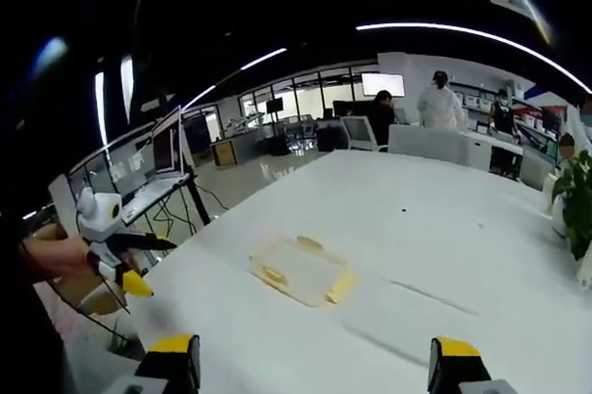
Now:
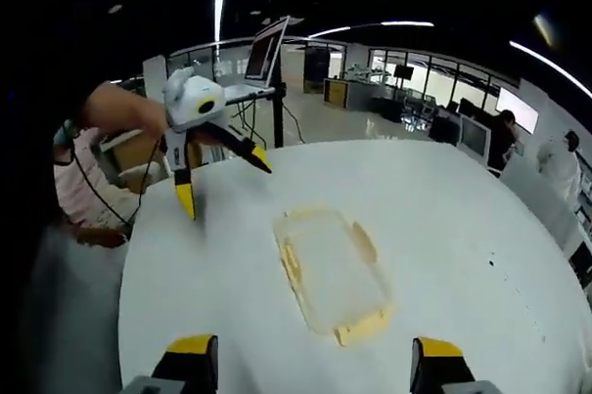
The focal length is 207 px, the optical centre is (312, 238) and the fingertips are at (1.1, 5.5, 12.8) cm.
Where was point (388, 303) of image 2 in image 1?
[347, 267]
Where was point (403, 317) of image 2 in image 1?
[363, 270]
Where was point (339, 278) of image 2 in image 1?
[308, 271]
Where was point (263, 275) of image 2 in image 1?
[260, 296]
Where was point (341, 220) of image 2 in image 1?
[288, 241]
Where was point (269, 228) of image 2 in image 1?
[244, 271]
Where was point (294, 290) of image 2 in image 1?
[284, 293]
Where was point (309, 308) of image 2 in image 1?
[301, 296]
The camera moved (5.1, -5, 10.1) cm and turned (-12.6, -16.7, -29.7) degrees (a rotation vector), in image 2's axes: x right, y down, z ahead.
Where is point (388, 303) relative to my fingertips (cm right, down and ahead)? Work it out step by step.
Match in image 1: (347, 267)
Lens distortion: too large to triangulate
Depth ≈ 22.5 cm
Right of the camera ≈ 9.1 cm
Down from the camera ≈ 7.7 cm
Offset = (right, down, depth) − fingertips = (9.1, 7.7, 22.5) − (1.1, 5.5, 12.8) = (8.0, 2.2, 9.7) cm
Is that point where the fingertips would close? no
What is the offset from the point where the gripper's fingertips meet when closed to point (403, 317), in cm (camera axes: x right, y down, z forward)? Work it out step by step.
Match in image 1: (363, 270)
Lens distortion: too large to triangulate
Depth ≈ 21.3 cm
Right of the camera ≈ 10.7 cm
Down from the camera ≈ 9.2 cm
Offset = (right, down, depth) − fingertips = (10.7, 9.2, 21.3) − (1.1, 5.5, 12.8) = (9.6, 3.7, 8.5) cm
Is that point where the fingertips would close? no
